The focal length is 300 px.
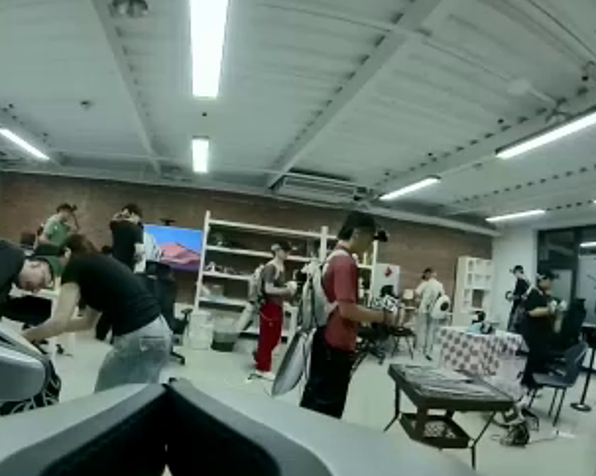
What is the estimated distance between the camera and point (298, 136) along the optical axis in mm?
4136

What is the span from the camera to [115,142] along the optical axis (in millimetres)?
4015

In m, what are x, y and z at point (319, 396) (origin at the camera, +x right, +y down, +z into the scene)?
(0.183, 0.954, 1.781)

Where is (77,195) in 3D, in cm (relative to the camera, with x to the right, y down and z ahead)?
(-357.3, -74.9, 394.5)

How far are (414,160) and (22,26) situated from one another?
5.151 m

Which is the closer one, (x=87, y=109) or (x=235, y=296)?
(x=87, y=109)

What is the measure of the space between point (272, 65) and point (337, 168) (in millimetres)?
2804

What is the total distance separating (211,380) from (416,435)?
209.5cm

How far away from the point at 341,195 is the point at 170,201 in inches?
120.83

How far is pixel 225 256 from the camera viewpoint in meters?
4.918

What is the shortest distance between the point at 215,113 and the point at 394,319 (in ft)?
9.743

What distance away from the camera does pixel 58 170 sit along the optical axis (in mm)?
3763

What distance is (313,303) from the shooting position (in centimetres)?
190.0

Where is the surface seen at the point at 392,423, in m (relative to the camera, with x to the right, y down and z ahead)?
(0.804, 1.365, 2.180)

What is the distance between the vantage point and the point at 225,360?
144.77 inches

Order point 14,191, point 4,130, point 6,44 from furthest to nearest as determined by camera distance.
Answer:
point 14,191 → point 4,130 → point 6,44

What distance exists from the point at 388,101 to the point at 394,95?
12.4 cm

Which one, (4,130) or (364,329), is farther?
(364,329)

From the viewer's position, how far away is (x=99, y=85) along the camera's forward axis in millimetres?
2491

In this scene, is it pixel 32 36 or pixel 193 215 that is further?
pixel 193 215

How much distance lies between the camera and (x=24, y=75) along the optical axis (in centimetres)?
200.6

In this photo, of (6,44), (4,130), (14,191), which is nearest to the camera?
(6,44)

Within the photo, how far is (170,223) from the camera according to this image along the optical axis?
457.3 cm
